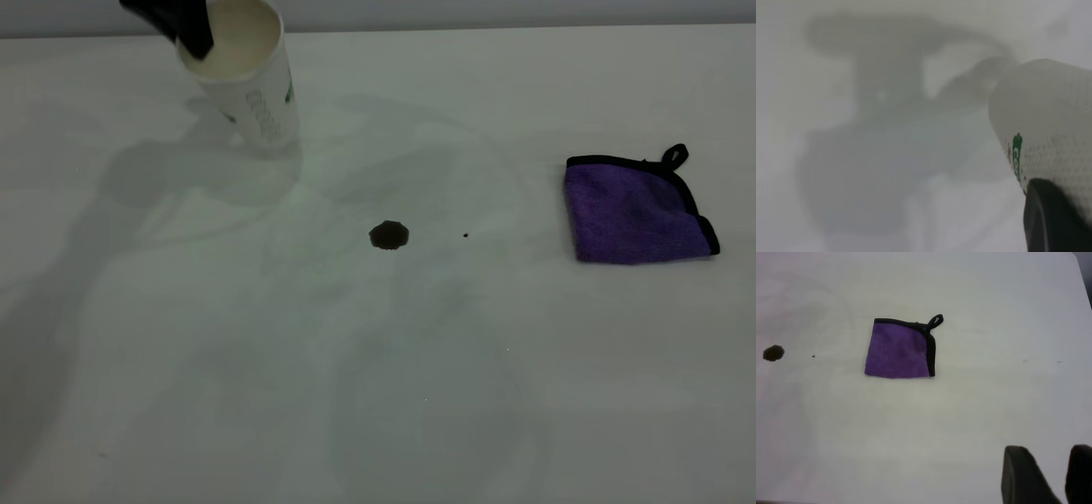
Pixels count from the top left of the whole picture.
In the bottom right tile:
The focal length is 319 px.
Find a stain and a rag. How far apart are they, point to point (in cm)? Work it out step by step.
Stain: at (773, 353), depth ~ 56.1 cm
Rag: at (899, 349), depth ~ 55.3 cm
Difference in the image plane ~ 21.9 cm
Depth difference = 56.1 - 55.3 = 0.8 cm
Total distance = sqrt(difference in the image plane**2 + depth difference**2) = sqrt(21.9**2 + 0.8**2) = 21.9 cm
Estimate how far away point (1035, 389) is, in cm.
53.3
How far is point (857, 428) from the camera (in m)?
0.492
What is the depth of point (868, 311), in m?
0.615
